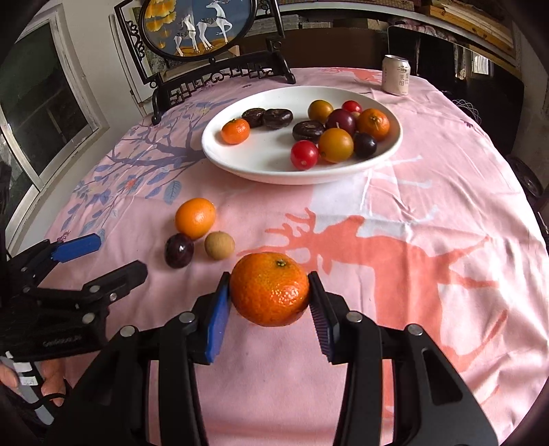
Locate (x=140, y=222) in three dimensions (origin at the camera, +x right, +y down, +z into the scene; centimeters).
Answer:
(-15.9, -0.1, 22.1)

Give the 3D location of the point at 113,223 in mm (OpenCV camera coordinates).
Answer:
(-220, -1, 233)

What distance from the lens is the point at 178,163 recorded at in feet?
0.926

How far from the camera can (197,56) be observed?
39.8 centimetres

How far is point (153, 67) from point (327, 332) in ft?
5.974

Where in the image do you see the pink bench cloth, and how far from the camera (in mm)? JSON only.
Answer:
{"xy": [428, 274], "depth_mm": 127}

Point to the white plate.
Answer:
[240, 165]

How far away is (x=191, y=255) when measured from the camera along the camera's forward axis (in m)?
0.168

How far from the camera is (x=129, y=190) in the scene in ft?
0.893

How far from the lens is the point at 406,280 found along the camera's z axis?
131 mm

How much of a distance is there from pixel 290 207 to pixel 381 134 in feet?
0.457

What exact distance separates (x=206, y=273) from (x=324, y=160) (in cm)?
16.4

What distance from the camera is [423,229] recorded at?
151mm

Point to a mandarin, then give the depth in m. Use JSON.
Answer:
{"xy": [269, 289], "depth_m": 0.097}

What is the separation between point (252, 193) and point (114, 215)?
21.1 cm

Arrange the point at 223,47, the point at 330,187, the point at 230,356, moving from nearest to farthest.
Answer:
1. the point at 230,356
2. the point at 330,187
3. the point at 223,47

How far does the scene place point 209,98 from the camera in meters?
0.454

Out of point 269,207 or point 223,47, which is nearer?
point 269,207

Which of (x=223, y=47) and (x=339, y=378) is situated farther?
(x=223, y=47)

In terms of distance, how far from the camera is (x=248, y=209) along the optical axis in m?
0.202
